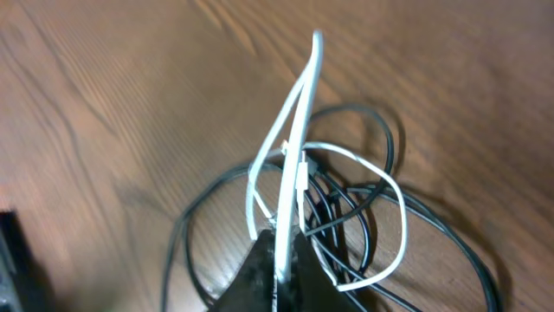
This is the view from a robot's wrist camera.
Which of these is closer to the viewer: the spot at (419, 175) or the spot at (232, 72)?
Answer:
Closer: the spot at (419, 175)
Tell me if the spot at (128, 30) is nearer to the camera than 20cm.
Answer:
no
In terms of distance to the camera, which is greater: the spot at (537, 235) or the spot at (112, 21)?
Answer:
The spot at (112, 21), I'd say.
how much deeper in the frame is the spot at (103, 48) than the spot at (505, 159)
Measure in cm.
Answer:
The spot at (103, 48) is 19.7cm farther back.
